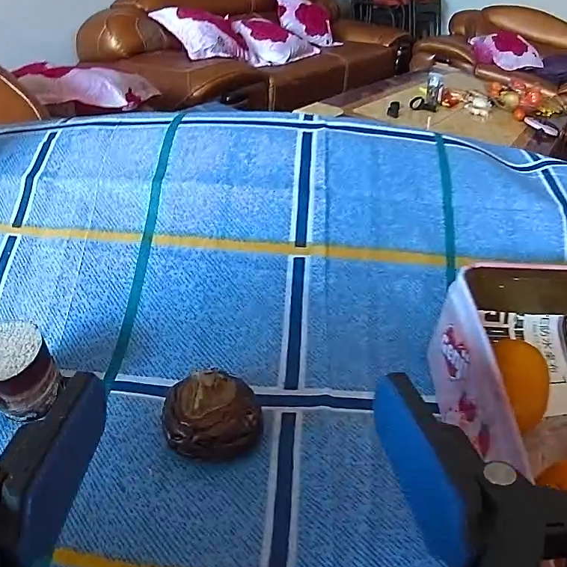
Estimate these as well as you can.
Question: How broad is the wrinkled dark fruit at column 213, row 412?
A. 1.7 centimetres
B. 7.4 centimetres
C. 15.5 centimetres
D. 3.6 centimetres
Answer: D

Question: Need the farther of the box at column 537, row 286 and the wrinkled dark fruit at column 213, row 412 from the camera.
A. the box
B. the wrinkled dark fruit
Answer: A

